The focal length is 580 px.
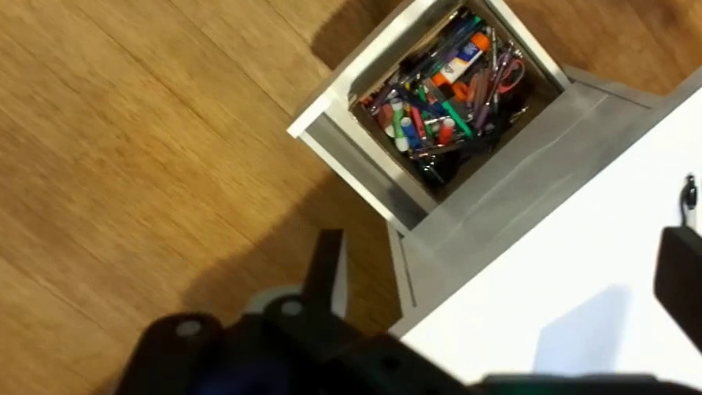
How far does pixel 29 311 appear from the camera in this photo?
55.39 inches

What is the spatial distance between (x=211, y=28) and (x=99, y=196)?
0.45 m

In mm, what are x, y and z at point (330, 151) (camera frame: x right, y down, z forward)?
(-27, -65, 814)

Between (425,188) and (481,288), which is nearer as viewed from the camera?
(481,288)

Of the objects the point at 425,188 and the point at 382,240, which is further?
the point at 382,240

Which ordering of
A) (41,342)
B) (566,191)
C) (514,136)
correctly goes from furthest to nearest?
1. (41,342)
2. (514,136)
3. (566,191)

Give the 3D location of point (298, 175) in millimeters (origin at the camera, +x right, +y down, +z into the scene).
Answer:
(-115, -50, 1294)

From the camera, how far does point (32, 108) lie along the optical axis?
4.046ft

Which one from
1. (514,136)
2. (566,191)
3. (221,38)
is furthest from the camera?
(221,38)

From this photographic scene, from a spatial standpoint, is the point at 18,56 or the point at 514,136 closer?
the point at 514,136

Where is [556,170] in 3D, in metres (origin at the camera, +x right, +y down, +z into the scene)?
(0.227, -0.030, 0.621)

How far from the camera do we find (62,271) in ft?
4.50

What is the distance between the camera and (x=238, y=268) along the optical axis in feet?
4.52

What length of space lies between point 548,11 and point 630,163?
0.78 metres

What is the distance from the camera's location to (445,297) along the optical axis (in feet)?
1.91

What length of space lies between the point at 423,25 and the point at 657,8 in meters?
0.71

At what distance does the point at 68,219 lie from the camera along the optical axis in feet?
4.35

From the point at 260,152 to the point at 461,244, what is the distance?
70.0 centimetres

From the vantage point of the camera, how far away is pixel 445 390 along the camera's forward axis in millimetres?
86

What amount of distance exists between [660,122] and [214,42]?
2.985 ft

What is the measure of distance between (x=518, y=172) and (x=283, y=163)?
679 mm

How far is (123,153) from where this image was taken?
127.2 centimetres

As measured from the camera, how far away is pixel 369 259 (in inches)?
53.89
